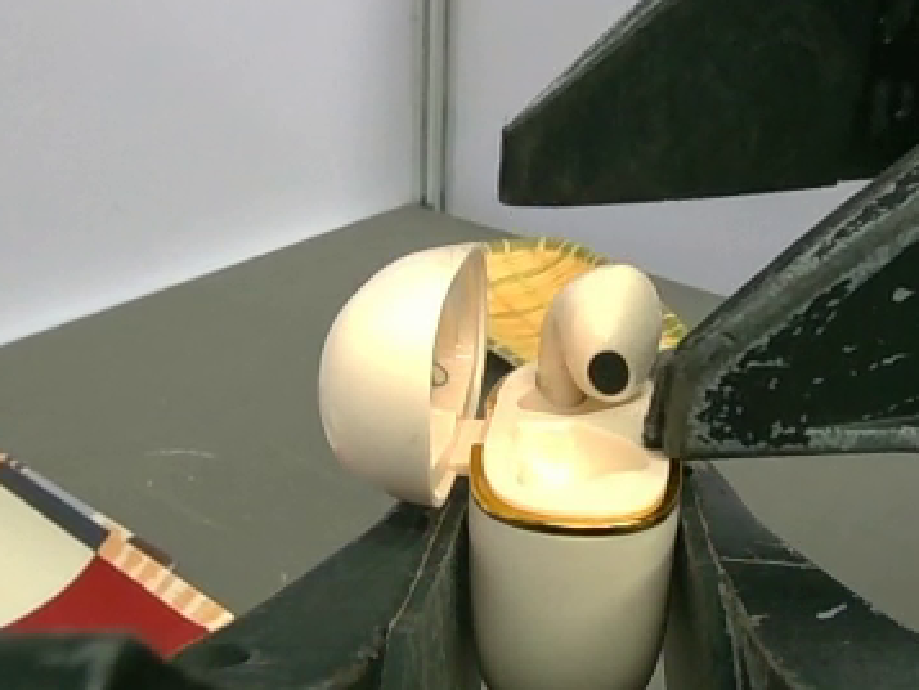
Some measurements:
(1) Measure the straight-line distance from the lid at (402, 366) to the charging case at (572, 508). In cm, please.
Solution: 2.4 centimeters
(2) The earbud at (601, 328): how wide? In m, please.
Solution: 0.015 meters
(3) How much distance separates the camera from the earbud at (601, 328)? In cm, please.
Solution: 12.3 centimeters
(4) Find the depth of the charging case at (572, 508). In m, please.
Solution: 0.108 meters
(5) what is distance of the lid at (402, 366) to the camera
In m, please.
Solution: 0.109 meters
